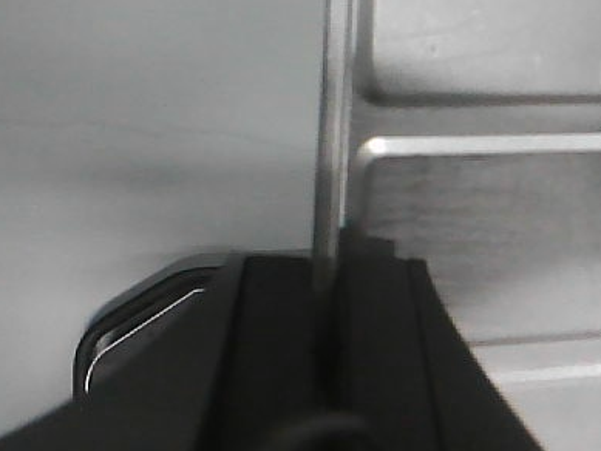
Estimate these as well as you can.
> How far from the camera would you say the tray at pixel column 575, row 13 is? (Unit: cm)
13
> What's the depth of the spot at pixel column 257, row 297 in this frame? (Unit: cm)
10
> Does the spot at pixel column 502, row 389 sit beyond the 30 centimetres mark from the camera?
No
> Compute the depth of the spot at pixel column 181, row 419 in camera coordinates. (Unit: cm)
7
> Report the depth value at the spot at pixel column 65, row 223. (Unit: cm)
92
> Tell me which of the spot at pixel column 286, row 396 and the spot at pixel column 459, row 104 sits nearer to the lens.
spot at pixel column 286, row 396
